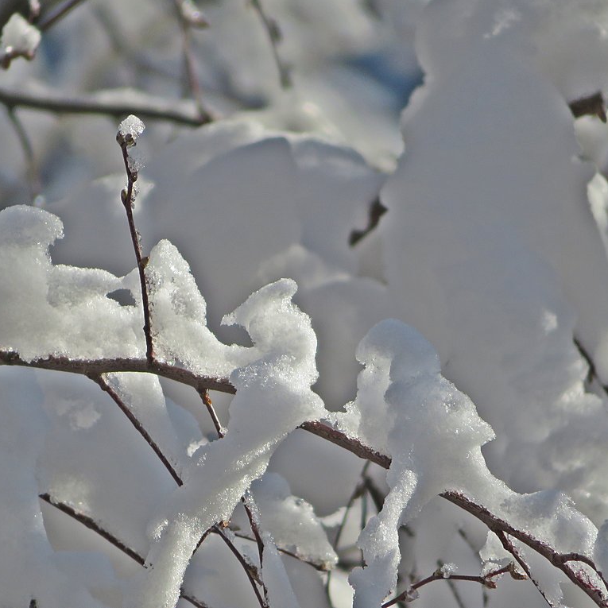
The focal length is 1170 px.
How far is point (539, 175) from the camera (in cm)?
53.3
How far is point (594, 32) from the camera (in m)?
0.544
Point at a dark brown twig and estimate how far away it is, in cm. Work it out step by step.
Position in the image: (137, 239)
Endpoints: (121, 133), (151, 363)
Apparent span = √((151 − 121)² + (363 − 133)²) = 232 px
Physical span ≈ 7.2 cm
Depth = focal length × physical span / apparent span = 1170 × 7.2 / 232 = 36.3 cm
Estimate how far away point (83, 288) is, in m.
0.393
